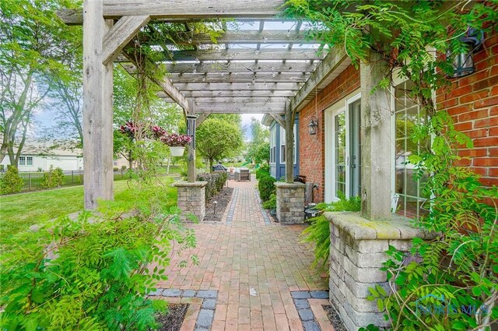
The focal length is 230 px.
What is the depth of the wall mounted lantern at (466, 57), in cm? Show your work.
Edge pixels: (473, 27), (457, 77)
True span: about 37.2 cm
Apparent span = sqrt((473 - 457)^2 + (77 - 27)^2) = 52 px
Depth = focal length * true span / apparent span = 230 * 37.2 / 52 = 164.5 cm
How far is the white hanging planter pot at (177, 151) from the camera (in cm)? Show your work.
Edge pixels: (169, 149), (184, 149)
True span: about 31.8 cm
Apparent span = 184 - 169 = 15 px
Depth = focal length * true span / apparent span = 230 * 31.8 / 15 = 487.6 cm
